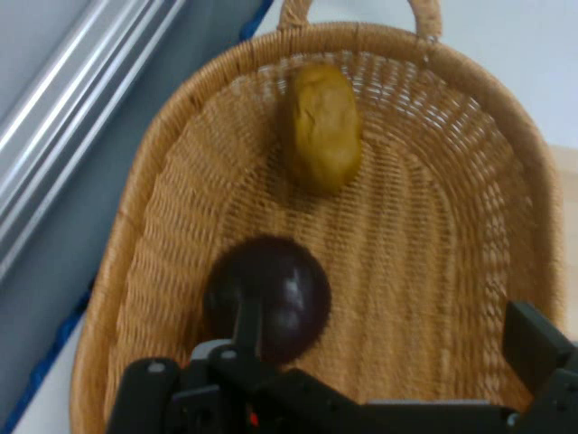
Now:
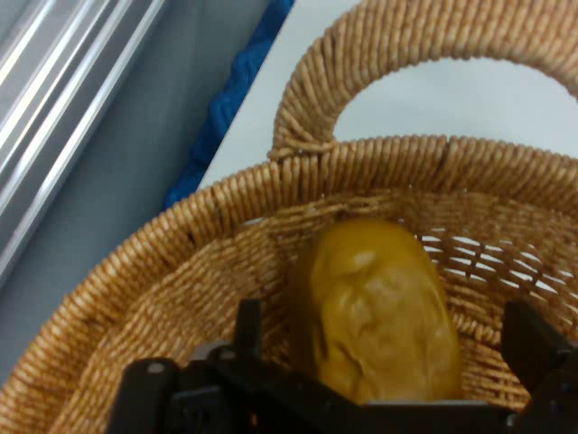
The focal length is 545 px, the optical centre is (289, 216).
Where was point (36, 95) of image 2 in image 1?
[121, 25]
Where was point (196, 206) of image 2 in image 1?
[242, 48]
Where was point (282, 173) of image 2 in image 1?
[282, 36]
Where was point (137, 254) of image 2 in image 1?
[214, 68]
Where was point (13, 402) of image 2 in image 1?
[160, 123]
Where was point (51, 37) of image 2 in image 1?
out of view
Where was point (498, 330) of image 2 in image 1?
[389, 138]
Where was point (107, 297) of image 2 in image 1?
[200, 87]
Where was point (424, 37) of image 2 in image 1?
out of view
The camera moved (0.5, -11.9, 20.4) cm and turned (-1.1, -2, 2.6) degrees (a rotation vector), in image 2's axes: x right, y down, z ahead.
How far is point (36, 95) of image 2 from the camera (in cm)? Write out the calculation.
Same point in image 1: (121, 25)
Lens distortion: small
Corrected for the turn = (121, 25) rotated by (1.1, 2, -2.6) degrees = (132, 23)
Parallax in x = 132 − 36 = 96 px
Pixels from centre = 132 − 289 = -157 px
Depth = (focal length × move right − pixels from centre × move ahead) ÷ parallax = (545 × 0.5 − (-157) × 20.4) ÷ 96 = (272.5 − (-3202.8)) ÷ 96 = 3475.3 ÷ 96 = 36.2 cm
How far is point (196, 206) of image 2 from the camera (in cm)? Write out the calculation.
Same point in image 1: (242, 48)
Lens distortion: small
Corrected for the turn = (242, 48) rotated by (1.1, 2, -2.6) degrees = (253, 39)
Parallax in y = 39 − 206 = -167 px
Pixels from centre = 39 − 216 = -177 px
Depth = (focal length × move down − pixels from centre × move ahead) ÷ parallax = (545 × (-11.9) − (-177) × 20.4) ÷ (-167) = (-6485.5 − (-3610.8)) ÷ (-167) = -2874.7 ÷ (-167) = 17.2 cm
